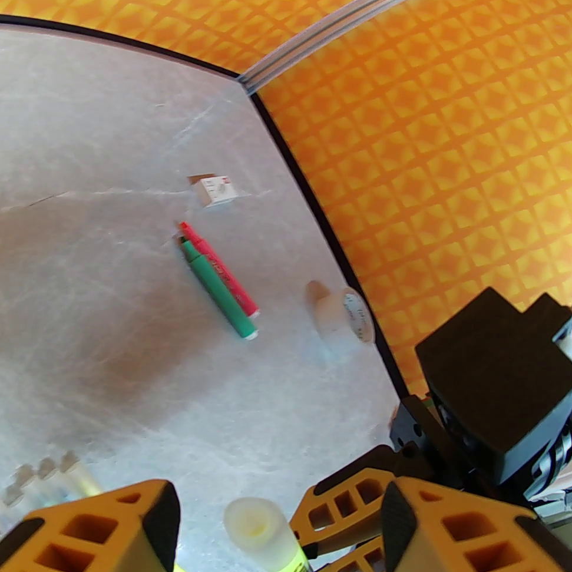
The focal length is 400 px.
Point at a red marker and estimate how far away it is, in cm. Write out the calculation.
Location: (248, 305)
Edges: (182, 221), (256, 316)
Span in the image = sqrt((256 - 182)^2 + (316 - 221)^2) = 120 px
Real span ≈ 12.1 cm
Distance from the camera = focal length * real span / span in the image = 400 * 12.1 / 120 = 40.3 cm
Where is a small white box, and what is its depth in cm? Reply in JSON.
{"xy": [217, 190], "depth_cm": 44.0}
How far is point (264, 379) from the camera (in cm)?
40.3
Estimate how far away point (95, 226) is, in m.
0.301
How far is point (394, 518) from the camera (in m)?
0.078
